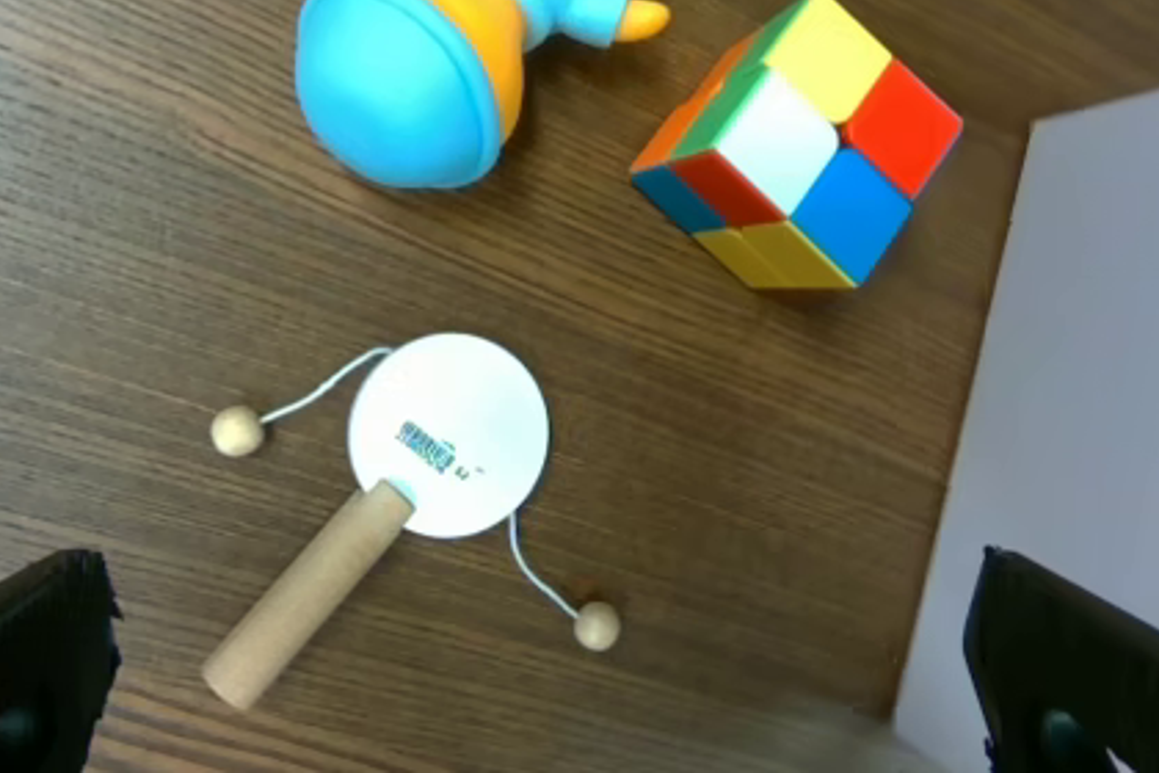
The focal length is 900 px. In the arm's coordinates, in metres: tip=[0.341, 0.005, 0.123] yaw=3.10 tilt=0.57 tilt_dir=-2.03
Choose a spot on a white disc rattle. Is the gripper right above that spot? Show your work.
White disc rattle: pixel (434, 456)
Where the gripper would land: (407, 447)
Offset right in the picture ≈ 0.006 m
Offset up in the picture ≈ -0.003 m
Picture right, in the arm's axes = (cos(yaw), sin(yaw)) = (cos(3.10), sin(3.10)) = (-0.999, 0.042)
Picture up, in the arm's axes = (-sin(yaw), cos(yaw)) = (-0.042, -0.999)
Move = offset right * picture right + offset up * picture up = 0.006 * (-0.999, 0.042) + (-0.003) * (-0.042, -0.999) = (-0.006, 0.003) m
Target = tip + move = (0.341, 0.005) + (-0.006, 0.003) = (0.335, 0.008) m
Length of the move = sqrt((-0.006)^2 + 0.003^2) = 0.007 m
Lined up (within 0.02 m)? 0.007 < 0.02, so yes
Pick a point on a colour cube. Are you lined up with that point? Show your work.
Colour cube: pixel (798, 144)
Where the gripper would land: (407, 447)
Offset right in the picture ≈ 0.081 m
Offset up in the picture ≈ 0.071 m
Picture right, in the arm's axes = (cos(yaw), sin(yaw)) = (cos(3.10), sin(3.10)) = (-0.999, 0.042)
Picture up, in the arm's axes = (-sin(yaw), cos(yaw)) = (-0.042, -0.999)
Move = offset right * picture right + offset up * picture up = 0.081 * (-0.999, 0.042) + 0.071 * (-0.042, -0.999) = (-0.084, -0.068) m
Target = tip + move = (0.341, 0.005) + (-0.084, -0.068) = (0.257, -0.063) m
Length of the move = sqrt((-0.084)^2 + (-0.068)^2) = 0.108 m
Lined up (within 0.02 m)? 0.108 >= 0.02, so no
